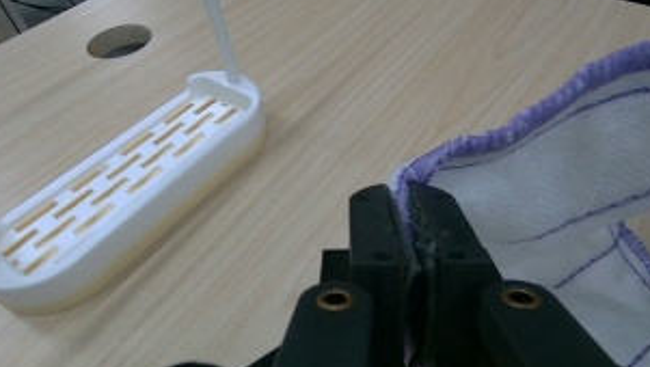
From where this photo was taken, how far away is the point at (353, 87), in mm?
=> About 316 millimeters from the camera.
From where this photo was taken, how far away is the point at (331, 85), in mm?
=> About 319 millimeters from the camera.
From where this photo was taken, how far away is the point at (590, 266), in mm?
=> About 199 millimeters from the camera.
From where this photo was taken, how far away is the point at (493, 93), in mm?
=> About 299 millimeters from the camera.
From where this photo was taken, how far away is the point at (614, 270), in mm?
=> About 198 millimeters from the camera.
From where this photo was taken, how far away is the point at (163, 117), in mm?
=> About 290 millimeters from the camera.
